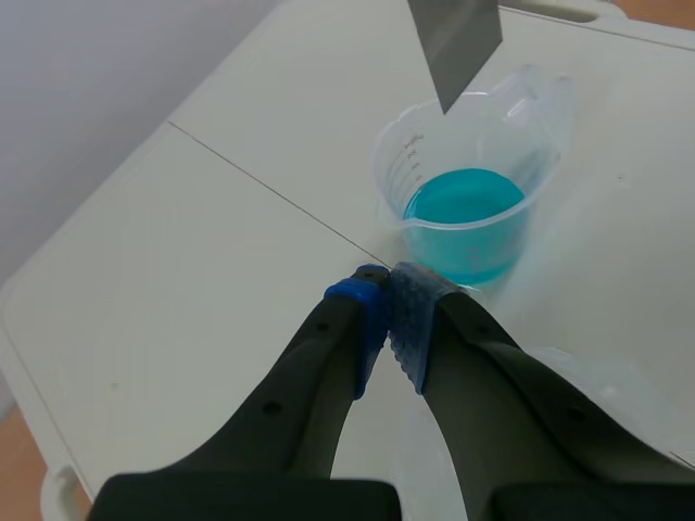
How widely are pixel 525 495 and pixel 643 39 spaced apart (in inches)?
14.95

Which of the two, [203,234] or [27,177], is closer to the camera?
[203,234]

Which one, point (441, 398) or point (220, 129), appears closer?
point (441, 398)

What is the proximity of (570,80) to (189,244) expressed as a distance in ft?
1.05

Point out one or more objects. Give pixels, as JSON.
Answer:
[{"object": "blue beaker", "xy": [470, 216]}]

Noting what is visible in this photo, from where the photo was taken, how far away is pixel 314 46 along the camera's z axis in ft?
1.39

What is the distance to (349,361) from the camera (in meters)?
0.09

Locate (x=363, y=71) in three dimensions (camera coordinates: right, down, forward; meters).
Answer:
(0.011, -0.181, 0.387)

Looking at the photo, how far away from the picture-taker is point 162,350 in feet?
1.06

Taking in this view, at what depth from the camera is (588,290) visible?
9.67 inches

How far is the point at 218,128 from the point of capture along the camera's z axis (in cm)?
41.6

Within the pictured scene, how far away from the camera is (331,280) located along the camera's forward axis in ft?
0.99

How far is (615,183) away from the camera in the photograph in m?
0.27

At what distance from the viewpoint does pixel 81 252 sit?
0.40 metres

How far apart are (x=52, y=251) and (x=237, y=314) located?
0.779ft

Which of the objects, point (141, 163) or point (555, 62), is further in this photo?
point (141, 163)

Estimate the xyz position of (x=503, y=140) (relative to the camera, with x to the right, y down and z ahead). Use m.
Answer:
(0.091, -0.077, 0.253)

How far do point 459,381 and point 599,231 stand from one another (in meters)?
0.22
